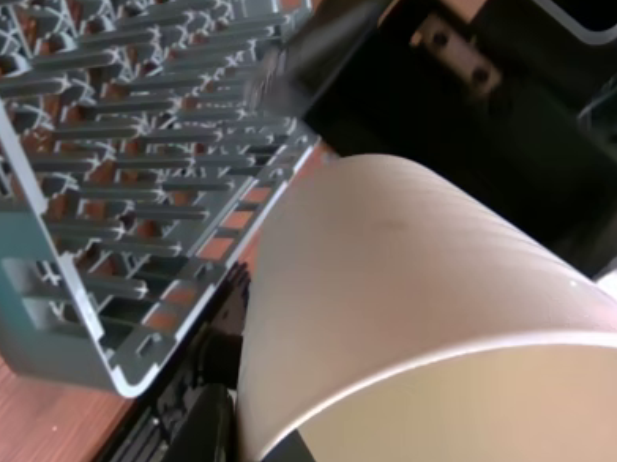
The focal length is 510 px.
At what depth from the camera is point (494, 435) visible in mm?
138

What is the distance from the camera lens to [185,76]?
0.433 metres

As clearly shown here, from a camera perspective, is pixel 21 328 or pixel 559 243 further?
pixel 21 328

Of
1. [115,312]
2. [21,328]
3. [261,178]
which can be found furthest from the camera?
[261,178]

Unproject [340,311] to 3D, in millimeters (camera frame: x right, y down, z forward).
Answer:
(5, 13, 83)

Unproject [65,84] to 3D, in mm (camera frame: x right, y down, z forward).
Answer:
(-162, -98, 321)

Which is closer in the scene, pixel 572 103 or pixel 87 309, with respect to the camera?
pixel 572 103

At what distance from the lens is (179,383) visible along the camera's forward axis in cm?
54.2

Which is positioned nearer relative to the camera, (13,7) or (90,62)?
(13,7)

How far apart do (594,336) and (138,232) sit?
1.462 ft

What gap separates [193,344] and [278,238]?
478 millimetres

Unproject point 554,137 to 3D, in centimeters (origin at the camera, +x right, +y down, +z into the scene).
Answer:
(8.3, -3.2, 18.6)

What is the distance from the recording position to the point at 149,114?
464 mm

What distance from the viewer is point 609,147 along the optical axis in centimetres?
18.4

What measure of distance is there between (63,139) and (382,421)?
1.108 ft

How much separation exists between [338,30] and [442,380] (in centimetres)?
10.7

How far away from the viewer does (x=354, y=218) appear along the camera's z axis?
11.0 centimetres

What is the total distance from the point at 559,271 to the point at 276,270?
5.2cm

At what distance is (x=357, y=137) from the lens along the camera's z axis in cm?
20.4

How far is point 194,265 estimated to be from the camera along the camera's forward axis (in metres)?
0.459

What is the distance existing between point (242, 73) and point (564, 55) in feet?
1.298

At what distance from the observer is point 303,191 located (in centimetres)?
13.9

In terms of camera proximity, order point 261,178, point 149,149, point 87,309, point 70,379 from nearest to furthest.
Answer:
point 87,309 < point 70,379 < point 149,149 < point 261,178
